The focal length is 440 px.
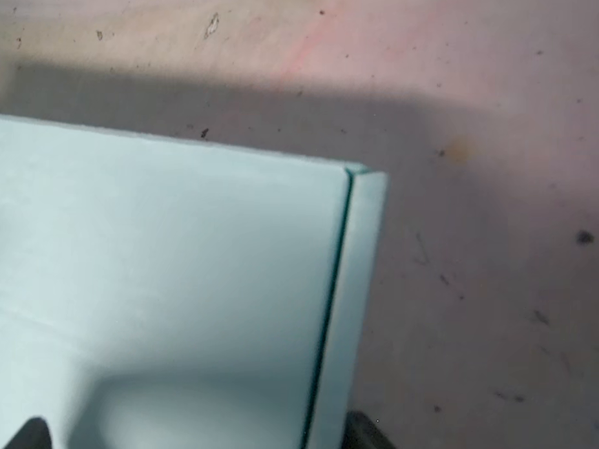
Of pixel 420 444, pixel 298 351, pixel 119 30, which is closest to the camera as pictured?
pixel 298 351

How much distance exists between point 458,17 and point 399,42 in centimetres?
1.6

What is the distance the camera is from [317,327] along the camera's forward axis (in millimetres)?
90

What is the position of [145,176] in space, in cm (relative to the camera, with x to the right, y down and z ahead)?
(-3.6, -1.0, 9.8)

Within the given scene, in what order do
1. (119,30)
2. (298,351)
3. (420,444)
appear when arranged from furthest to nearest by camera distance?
1. (119,30)
2. (420,444)
3. (298,351)

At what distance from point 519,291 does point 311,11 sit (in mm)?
92

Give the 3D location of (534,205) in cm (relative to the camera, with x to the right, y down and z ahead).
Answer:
(5.5, -0.5, 12.7)

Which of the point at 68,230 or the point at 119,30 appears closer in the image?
the point at 68,230

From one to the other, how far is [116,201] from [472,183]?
0.091 m

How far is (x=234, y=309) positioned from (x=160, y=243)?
2.2 cm

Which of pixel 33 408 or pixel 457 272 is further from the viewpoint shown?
pixel 457 272

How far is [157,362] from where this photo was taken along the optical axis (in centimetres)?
9.4

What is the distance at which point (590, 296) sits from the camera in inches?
4.86

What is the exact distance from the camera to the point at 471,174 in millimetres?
129

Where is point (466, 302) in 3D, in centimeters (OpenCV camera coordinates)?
(3.9, 1.8, 12.7)

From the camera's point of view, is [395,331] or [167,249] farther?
[395,331]

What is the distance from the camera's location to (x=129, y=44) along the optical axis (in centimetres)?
14.9

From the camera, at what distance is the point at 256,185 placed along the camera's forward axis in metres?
0.094

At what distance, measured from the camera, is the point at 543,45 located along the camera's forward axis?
12.9cm

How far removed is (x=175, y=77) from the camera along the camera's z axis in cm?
14.5

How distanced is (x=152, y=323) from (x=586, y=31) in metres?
0.127

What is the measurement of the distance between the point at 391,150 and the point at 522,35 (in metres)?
0.042

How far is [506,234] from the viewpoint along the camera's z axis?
0.127 metres
